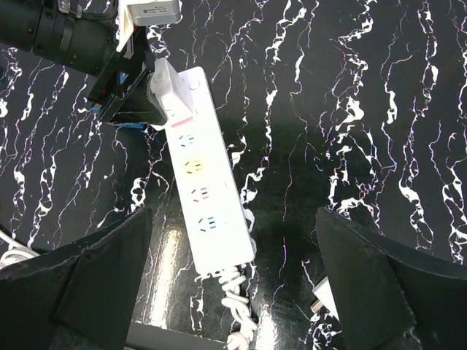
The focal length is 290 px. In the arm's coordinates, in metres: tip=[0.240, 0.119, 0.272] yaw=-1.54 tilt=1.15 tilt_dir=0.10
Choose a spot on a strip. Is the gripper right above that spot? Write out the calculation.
Strip: pixel (201, 182)
Where the gripper would land: (264, 242)
Error right in the image ≈ -0.083 m
Error up in the image ≈ 0.081 m
Image right, in the arm's axes = (cos(yaw), sin(yaw)) = (cos(-1.54), sin(-1.54)) = (0.031, -1.000)
Image up, in the arm's axes = (-sin(yaw), cos(yaw)) = (1.000, 0.031)
Move = error right × image right + error up × image up = -0.083 × (0.031, -1.000) + 0.081 × (1.000, 0.031) = (0.078, 0.086) m
New position = tip + move = (0.240, 0.119) + (0.078, 0.086) = (0.318, 0.205) m
Distance to move = √(0.078² + 0.086²) = 0.116 m
Lined up (within 0.02 m)? 0.116 ≥ 0.02, so no
